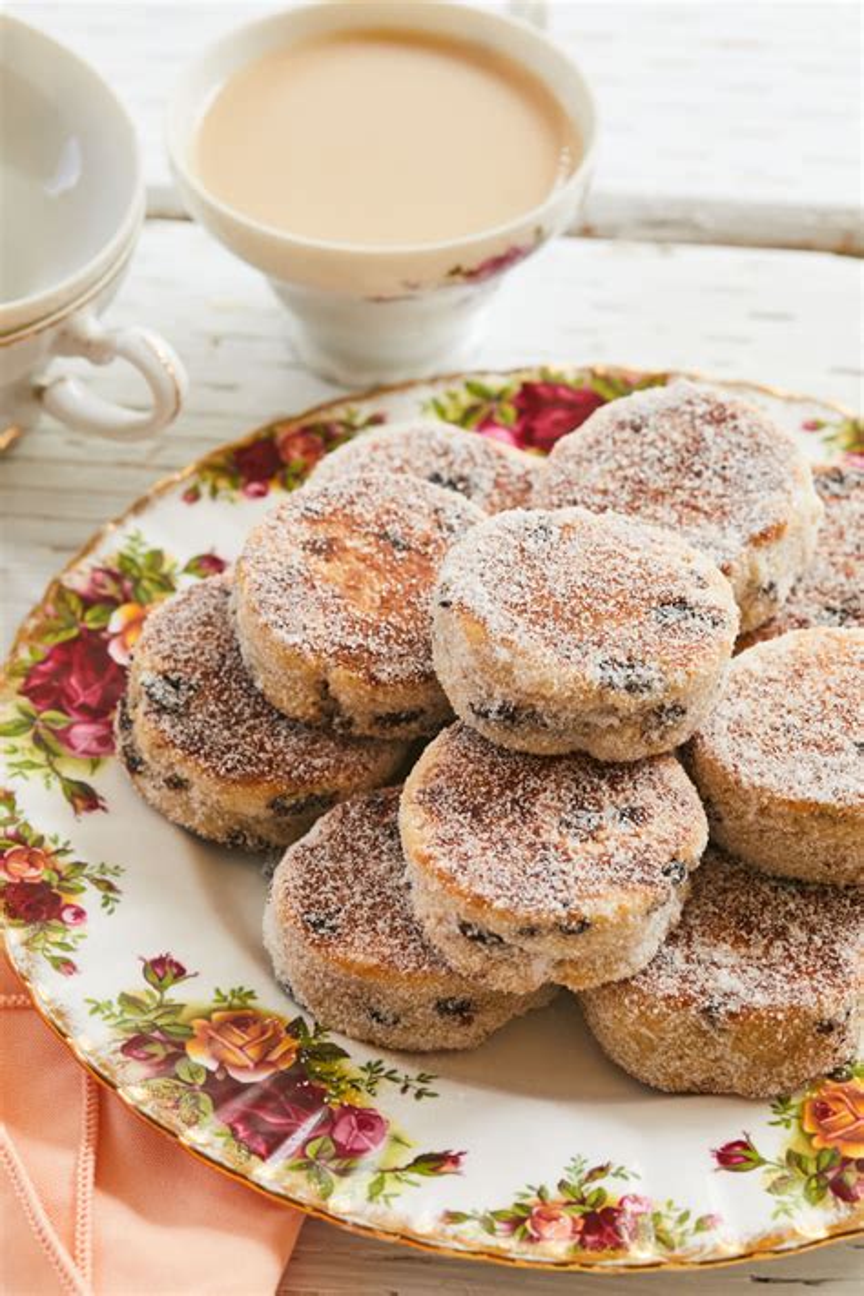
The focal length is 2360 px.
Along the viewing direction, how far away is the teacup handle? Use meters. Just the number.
0.521

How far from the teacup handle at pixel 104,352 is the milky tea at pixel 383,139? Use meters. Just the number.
0.111

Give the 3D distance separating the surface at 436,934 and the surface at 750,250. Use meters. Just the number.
0.274

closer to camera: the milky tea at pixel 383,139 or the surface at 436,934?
surface at 436,934

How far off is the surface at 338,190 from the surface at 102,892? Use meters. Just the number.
0.208

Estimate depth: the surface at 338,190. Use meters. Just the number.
0.576

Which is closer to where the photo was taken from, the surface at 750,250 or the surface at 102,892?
surface at 102,892

